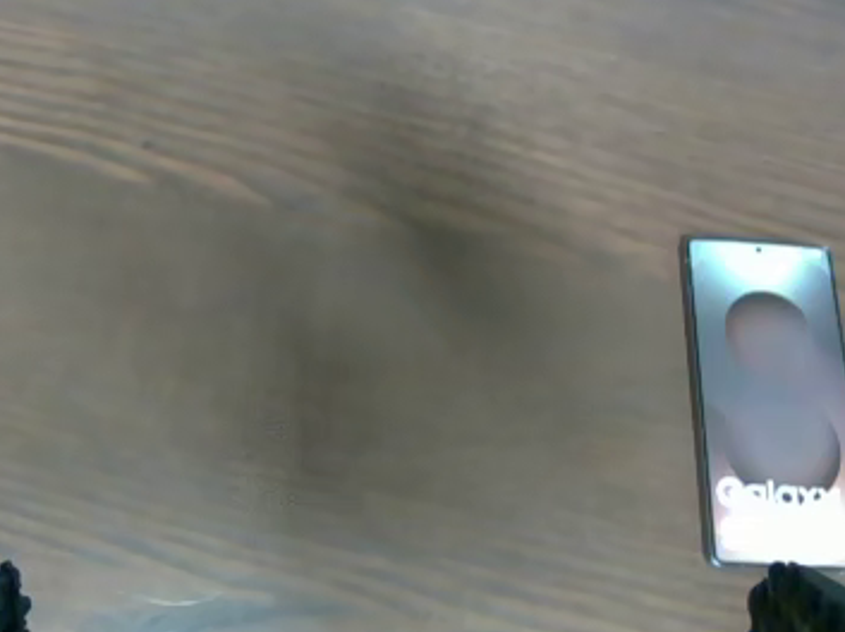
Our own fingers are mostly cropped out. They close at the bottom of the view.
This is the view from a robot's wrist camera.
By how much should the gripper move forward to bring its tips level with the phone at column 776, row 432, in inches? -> About 9.7 in, forward only.
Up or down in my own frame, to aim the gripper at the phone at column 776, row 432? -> In the tool frame, the vertical direction toward the phone at column 776, row 432 is down.
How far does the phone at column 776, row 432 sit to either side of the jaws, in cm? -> For the phone at column 776, row 432: 18.9 cm to the right.
